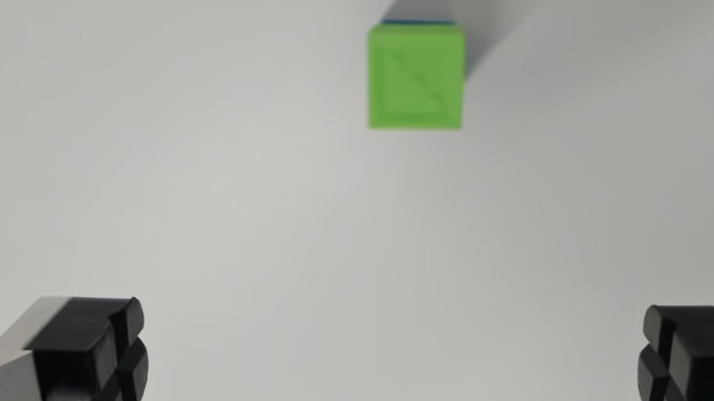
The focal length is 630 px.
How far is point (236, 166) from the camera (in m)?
0.48
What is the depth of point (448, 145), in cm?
47.1
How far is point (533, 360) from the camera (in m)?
0.53
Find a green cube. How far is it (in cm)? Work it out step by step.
Pixel: (417, 58)
Edge pixels: (370, 75), (464, 75)
Size in the image = 464 − 370 = 94 px
True size ≈ 5.3 cm
Distance from the camera = focal length × true size / size in the image = 630 × 5.3 / 94 = 35.5 cm
